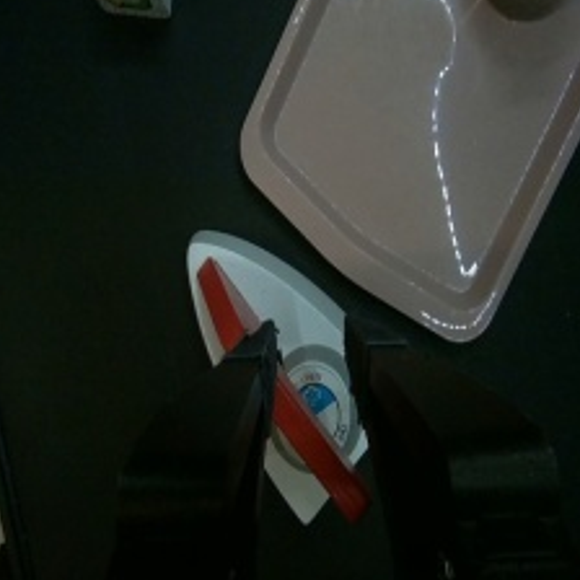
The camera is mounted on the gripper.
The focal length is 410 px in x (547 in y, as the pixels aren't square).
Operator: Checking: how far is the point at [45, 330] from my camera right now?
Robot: 221 mm
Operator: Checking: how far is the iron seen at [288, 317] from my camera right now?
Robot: 188 mm
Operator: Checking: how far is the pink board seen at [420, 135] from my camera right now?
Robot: 215 mm
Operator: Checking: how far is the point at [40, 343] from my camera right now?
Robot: 221 mm
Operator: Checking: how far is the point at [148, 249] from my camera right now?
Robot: 220 mm
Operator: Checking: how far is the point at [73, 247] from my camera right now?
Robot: 221 mm
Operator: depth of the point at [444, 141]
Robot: 214 mm
